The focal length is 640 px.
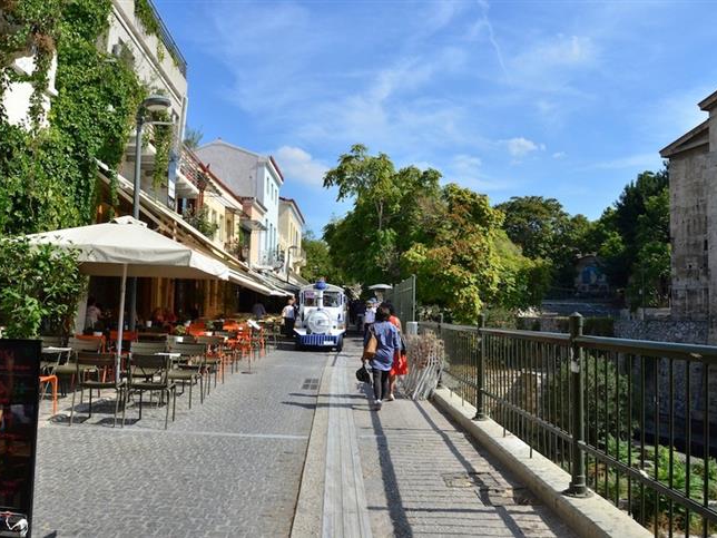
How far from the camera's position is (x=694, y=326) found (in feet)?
106

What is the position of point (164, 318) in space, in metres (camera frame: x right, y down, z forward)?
(-5.86, 1.48, 19.25)

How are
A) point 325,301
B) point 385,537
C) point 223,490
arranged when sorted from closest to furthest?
point 385,537
point 223,490
point 325,301

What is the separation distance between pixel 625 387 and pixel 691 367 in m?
1.02

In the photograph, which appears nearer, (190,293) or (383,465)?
(383,465)

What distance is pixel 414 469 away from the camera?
621 cm

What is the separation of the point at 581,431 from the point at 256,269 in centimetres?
3243

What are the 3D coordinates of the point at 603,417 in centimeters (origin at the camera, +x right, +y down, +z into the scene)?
(185, 112, 489)

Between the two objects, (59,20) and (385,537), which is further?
(59,20)

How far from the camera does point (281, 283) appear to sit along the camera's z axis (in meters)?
36.2

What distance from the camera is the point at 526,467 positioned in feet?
18.5

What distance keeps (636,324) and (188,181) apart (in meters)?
24.5

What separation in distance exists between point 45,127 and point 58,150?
25.0 inches

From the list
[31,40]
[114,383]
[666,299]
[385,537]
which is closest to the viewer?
[385,537]

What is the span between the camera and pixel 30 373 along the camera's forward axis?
12.6 ft

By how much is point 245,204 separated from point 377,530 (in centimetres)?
3556

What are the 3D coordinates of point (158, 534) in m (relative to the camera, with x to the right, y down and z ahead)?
(-1.34, 1.78, 4.28)

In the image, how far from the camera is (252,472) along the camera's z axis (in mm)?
5966

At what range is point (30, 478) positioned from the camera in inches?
144

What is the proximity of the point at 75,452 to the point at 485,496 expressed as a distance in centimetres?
404

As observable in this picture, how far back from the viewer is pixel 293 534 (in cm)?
440

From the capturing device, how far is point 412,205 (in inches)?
1302

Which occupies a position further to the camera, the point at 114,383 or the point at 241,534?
the point at 114,383
